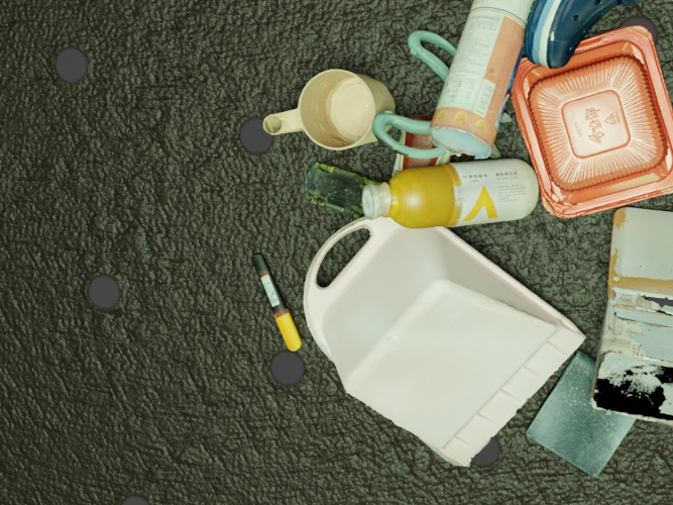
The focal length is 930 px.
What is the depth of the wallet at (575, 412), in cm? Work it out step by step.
Opposite edges: (593, 359), (539, 445)
Real span: about 11.4 cm
Span in the image = sqrt((593 - 539)^2 + (445 - 359)^2) = 102 px
Distance from the camera = focal length * real span / span in the image = 930 * 11.4 / 102 = 103.9 cm
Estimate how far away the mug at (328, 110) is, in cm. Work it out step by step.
Opposite edges: (268, 115), (376, 141)
Real span: about 12.2 cm
Span in the image = sqrt((376 - 268)^2 + (141 - 115)^2) = 111 px
Distance from the camera = focal length * real span / span in the image = 930 * 12.2 / 111 = 102.2 cm
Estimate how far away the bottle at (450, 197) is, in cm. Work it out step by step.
Opposite edges: (362, 203), (538, 186)
Real span: about 18.7 cm
Span in the image = sqrt((538 - 362)^2 + (203 - 186)^2) = 177 px
Distance from the camera = focal length * real span / span in the image = 930 * 18.7 / 177 = 98.3 cm
